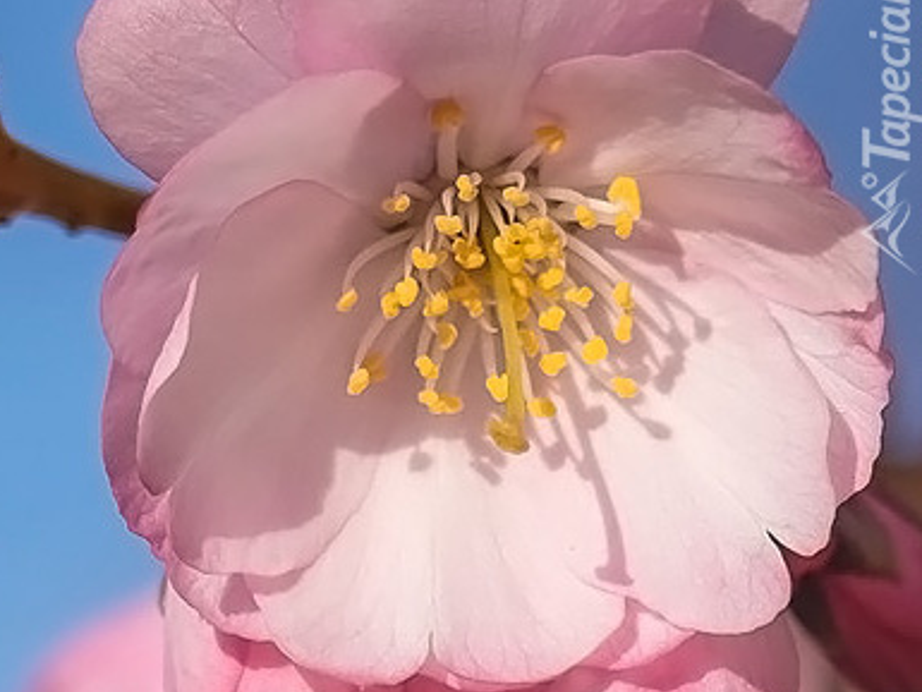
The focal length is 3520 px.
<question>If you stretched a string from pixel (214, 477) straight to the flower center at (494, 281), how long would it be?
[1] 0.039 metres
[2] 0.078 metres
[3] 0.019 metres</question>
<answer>[3] 0.019 metres</answer>
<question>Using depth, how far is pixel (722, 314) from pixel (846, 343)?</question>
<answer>0.006 metres</answer>
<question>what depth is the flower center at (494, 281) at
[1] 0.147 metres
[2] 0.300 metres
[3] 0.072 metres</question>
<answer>[1] 0.147 metres</answer>
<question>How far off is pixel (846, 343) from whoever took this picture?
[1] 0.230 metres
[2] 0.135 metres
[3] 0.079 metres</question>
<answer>[2] 0.135 metres</answer>
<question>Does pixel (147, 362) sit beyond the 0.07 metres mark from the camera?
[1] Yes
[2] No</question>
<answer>[1] Yes</answer>
